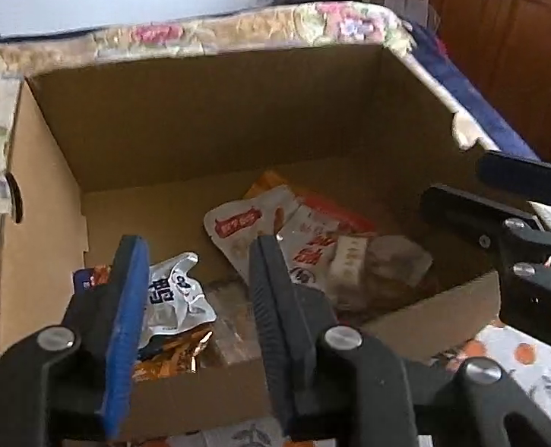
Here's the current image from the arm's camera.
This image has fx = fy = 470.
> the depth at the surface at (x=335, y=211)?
About 36.1 centimetres.
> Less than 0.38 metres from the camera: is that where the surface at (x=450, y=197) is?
Yes
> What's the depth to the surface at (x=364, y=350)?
It's 8.1 centimetres away.
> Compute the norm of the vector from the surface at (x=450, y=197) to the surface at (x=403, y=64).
Roughly 22.0 centimetres in a straight line.
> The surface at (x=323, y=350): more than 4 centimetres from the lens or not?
Yes
